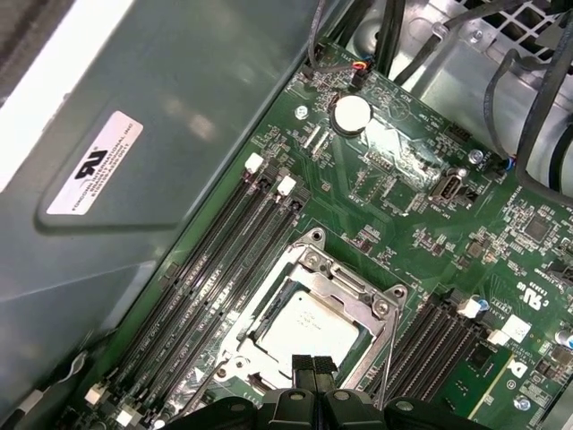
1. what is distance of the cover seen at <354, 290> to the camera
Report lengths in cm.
19.3 cm from the camera.
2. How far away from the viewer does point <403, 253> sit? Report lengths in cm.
19.9 cm.
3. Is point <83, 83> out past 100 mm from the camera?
Nope.
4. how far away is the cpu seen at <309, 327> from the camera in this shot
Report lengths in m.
0.191 m.
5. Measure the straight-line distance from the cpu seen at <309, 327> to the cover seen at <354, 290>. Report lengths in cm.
That's roughly 3.1 cm.
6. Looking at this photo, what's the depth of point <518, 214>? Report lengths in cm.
Point <518, 214> sits about 19.8 cm away.
